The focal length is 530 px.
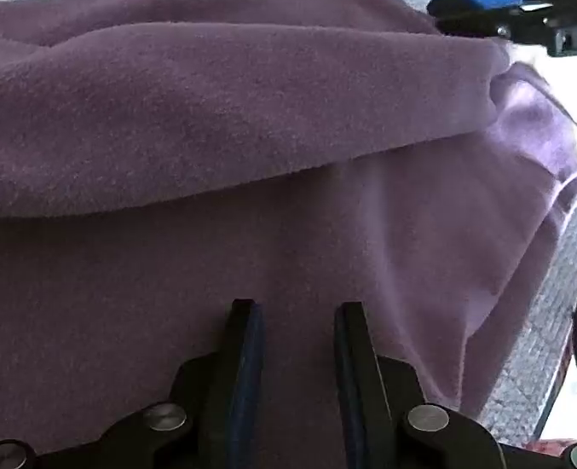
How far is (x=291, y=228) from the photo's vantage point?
14.3cm

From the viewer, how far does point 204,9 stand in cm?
16.8

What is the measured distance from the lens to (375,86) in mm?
156

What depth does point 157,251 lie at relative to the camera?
0.396ft

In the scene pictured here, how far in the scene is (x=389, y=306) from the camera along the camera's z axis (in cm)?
14.5

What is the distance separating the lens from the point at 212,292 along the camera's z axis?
124mm

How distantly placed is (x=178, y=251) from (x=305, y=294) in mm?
35

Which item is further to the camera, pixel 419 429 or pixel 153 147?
pixel 153 147

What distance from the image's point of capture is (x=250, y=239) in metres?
0.136

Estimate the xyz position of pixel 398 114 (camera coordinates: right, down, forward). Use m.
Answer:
(0.036, -0.038, 0.164)

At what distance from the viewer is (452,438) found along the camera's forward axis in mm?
76

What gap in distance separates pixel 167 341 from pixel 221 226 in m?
0.034

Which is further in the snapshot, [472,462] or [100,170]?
[100,170]

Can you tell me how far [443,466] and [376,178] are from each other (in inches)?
4.54

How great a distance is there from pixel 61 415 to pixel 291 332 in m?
0.059

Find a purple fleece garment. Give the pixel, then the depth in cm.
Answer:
(8,190), 9.3 cm

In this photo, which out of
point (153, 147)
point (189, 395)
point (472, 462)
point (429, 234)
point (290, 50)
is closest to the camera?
point (472, 462)

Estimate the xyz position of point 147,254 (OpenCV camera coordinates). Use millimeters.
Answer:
(-33, 5, 119)
